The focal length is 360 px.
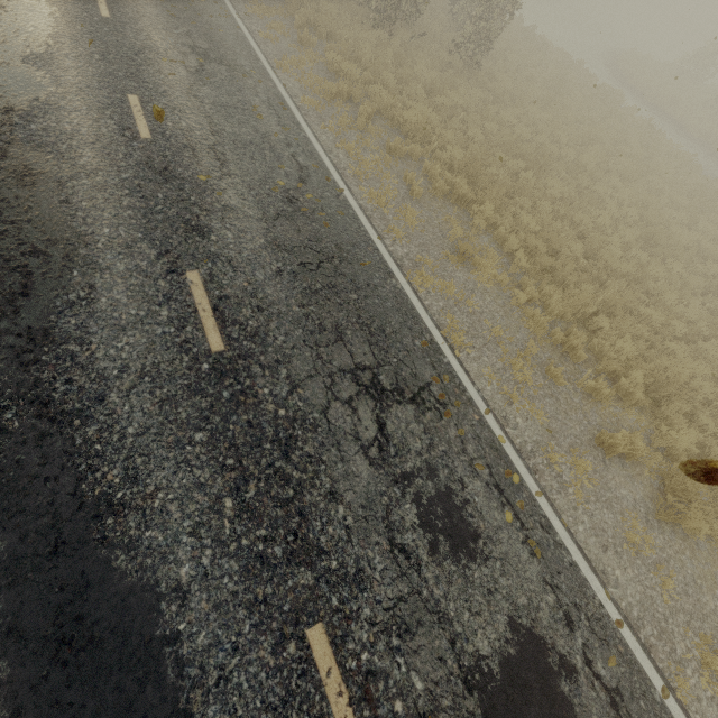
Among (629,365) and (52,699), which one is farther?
(629,365)

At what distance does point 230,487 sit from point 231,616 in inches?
48.9

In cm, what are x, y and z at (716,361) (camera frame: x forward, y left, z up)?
(834, -830, -7)

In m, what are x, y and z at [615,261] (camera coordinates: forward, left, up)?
(9.66, -6.90, 2.61)

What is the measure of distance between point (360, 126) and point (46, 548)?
10.7m

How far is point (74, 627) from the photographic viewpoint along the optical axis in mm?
3244

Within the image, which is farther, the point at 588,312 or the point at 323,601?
the point at 588,312

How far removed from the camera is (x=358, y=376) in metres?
5.45

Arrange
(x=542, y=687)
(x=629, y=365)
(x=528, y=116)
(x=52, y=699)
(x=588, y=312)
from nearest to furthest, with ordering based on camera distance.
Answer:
(x=52, y=699) < (x=542, y=687) < (x=629, y=365) < (x=588, y=312) < (x=528, y=116)

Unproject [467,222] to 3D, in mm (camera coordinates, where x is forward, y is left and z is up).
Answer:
(9023, -2721, 3426)

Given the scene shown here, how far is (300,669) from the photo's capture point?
11.5ft

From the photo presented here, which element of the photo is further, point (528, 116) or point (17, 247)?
point (528, 116)

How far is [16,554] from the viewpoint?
3.40m

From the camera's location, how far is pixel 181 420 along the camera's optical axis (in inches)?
173

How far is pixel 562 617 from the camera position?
450 centimetres

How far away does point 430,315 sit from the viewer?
6.76m

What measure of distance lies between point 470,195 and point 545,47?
1860cm

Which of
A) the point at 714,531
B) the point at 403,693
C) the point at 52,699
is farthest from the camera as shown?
the point at 714,531

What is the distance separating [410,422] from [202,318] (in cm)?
339

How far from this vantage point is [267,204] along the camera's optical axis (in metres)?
6.89

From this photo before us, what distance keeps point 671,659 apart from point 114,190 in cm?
1077

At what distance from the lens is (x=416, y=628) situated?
3947 millimetres
